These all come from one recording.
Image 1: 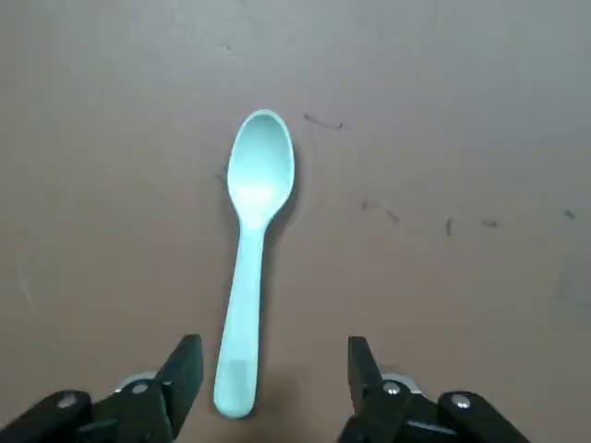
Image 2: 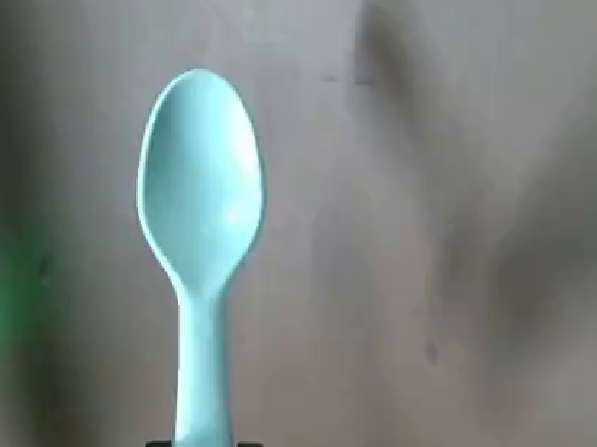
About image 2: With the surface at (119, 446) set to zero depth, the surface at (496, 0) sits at -18.5 centimetres.
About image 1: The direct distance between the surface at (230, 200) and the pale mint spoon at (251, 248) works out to 2.9 centimetres.
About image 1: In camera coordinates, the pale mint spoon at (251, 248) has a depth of 17.5 centimetres.
